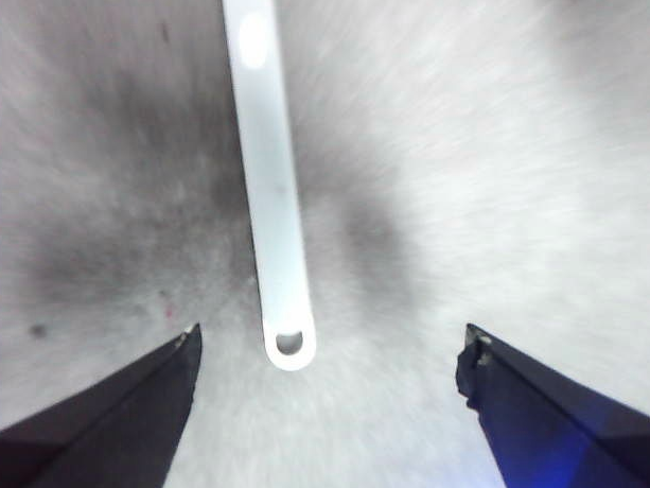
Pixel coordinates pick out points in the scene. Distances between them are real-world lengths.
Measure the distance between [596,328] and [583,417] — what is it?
0.177 meters

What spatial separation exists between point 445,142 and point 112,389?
0.178 meters

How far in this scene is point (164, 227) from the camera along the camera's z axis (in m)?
0.185

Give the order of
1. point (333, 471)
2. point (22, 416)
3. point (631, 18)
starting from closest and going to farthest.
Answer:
point (22, 416), point (333, 471), point (631, 18)

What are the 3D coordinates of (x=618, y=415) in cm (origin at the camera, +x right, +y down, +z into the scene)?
(5.1, 3.0, 8.4)

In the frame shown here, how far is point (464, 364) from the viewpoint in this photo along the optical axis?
13.1 cm

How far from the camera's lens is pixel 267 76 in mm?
186

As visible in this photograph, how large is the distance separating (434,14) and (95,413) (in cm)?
21.9

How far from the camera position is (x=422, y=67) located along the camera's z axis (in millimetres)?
224

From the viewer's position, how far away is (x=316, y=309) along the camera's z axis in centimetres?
19.8

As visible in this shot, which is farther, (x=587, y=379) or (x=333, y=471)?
(x=587, y=379)

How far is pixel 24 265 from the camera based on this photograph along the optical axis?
0.171m

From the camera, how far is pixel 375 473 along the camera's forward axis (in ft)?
0.646

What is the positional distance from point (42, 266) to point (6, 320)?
0.070 feet

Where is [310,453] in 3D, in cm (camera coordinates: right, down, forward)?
(-0.6, 8.3, 19.1)

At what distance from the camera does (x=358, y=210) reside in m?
0.208

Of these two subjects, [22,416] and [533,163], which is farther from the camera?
[533,163]

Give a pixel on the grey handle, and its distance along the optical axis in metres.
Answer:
(273, 180), 0.186 metres
